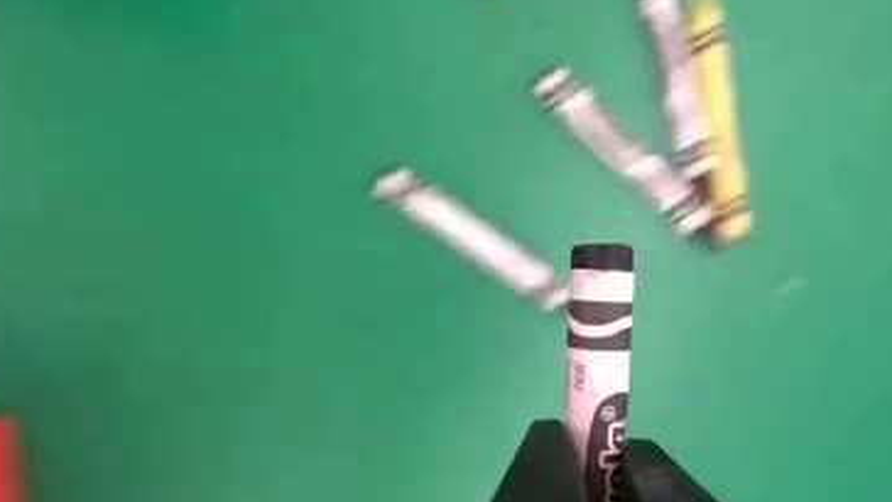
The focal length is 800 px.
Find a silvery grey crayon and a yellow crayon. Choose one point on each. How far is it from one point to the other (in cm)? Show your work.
Silvery grey crayon: at (567, 96), depth ≈ 28.6 cm
Yellow crayon: at (706, 20), depth ≈ 29.2 cm
Offset across the image ≈ 6.0 cm
Depth offset = 29.2 - 28.6 = 0.6 cm
Total distance = √(offset across the image² + depth offset²) = √(6.0² + 0.6²) = 6.0 cm
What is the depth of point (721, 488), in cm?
30.2
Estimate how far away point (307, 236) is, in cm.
27.7
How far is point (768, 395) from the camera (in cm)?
30.4
